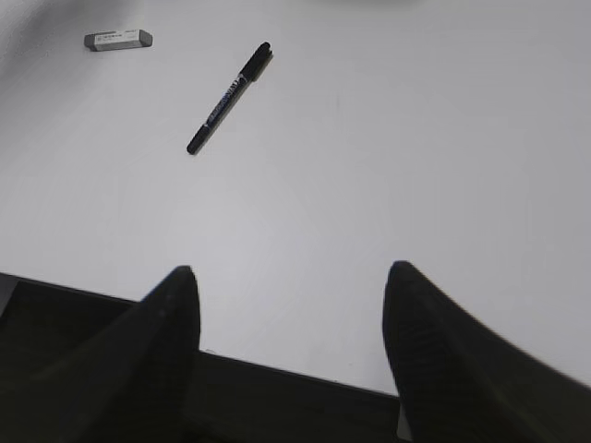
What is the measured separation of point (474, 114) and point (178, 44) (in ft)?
0.951

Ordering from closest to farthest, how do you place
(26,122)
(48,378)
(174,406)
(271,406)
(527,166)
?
(48,378) < (174,406) < (527,166) < (26,122) < (271,406)

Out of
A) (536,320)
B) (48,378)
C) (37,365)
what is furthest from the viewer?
(37,365)

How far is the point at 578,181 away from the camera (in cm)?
36.2

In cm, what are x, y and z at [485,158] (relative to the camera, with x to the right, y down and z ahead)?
(15.5, -3.8, 37.5)

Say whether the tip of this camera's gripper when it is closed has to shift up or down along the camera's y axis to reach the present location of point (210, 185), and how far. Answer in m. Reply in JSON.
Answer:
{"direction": "up", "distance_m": 0.041}

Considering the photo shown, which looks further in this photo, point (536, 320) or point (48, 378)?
point (536, 320)

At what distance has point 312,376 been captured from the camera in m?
0.304

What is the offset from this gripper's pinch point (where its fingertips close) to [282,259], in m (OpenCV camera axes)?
(-0.010, 0.016, 0.223)

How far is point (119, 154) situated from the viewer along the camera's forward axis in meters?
0.396

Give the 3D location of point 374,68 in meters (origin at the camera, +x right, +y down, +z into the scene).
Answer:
(0.072, -0.128, 0.427)

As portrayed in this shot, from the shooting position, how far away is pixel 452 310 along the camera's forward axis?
0.304 feet

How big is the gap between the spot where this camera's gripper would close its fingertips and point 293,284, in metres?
0.216

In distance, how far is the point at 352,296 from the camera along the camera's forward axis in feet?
1.076

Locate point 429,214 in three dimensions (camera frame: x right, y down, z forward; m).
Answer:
(0.103, 0.008, 0.355)

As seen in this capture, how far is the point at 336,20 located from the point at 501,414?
45.2 centimetres

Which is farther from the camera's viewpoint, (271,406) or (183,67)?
(271,406)

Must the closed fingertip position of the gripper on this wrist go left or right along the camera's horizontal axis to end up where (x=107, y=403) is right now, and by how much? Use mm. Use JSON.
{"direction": "left", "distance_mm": 26}

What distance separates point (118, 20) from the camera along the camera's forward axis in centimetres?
47.4

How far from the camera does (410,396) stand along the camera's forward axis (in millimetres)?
102

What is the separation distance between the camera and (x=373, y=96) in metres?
0.411

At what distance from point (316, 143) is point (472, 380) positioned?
1.087 feet

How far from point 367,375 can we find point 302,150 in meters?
0.186

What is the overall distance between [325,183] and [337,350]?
13.3cm

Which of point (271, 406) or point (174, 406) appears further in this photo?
point (271, 406)

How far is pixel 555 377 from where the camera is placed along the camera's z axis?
7.1 cm

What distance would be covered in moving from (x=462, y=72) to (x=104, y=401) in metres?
0.425
